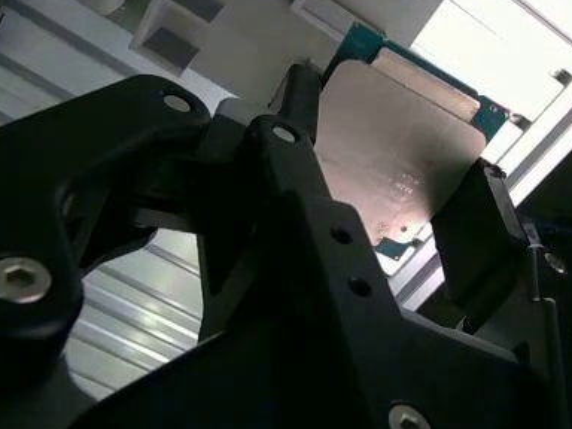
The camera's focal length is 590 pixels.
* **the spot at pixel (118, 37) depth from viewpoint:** 0.377m
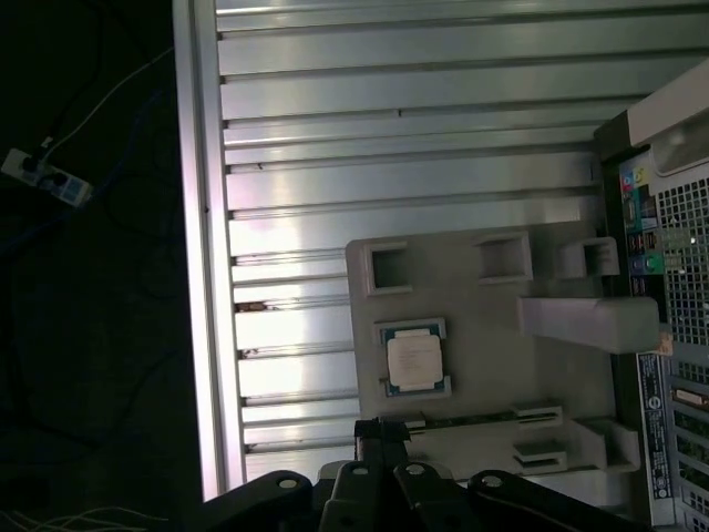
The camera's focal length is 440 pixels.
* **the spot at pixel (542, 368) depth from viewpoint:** 0.370m
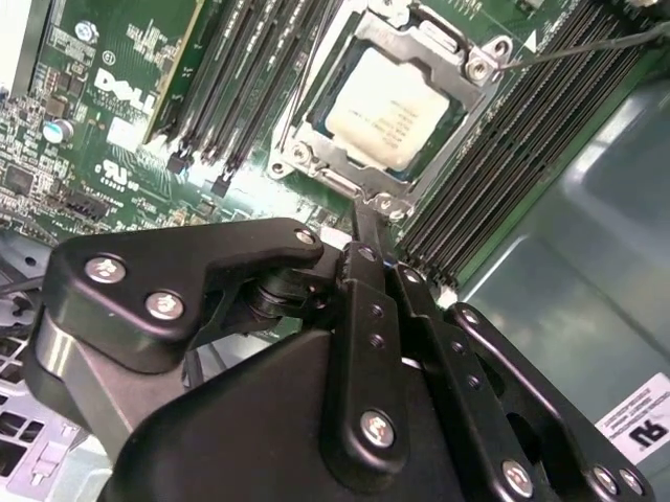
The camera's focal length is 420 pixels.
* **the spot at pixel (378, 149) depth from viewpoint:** 0.186m
